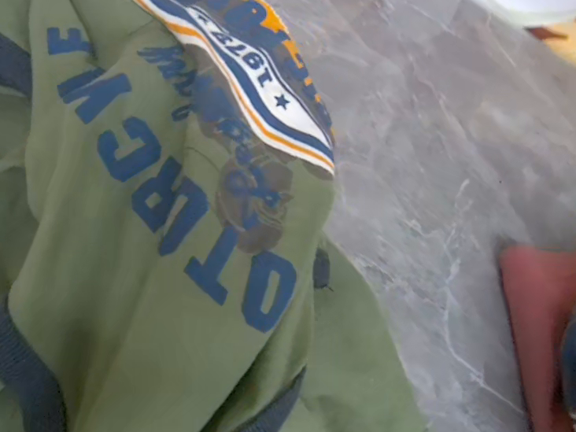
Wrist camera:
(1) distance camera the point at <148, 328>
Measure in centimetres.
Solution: Its depth is about 17.8 centimetres.
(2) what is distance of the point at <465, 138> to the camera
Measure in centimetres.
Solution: It's about 42.1 centimetres away.
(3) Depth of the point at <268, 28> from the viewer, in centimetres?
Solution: Close to 26.4 centimetres.
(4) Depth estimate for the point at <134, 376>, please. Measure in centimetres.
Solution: I'd estimate 17.7 centimetres.
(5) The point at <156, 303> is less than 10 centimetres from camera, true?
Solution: No.
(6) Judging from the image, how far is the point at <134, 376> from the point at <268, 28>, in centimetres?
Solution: About 16.8 centimetres, straight-line.
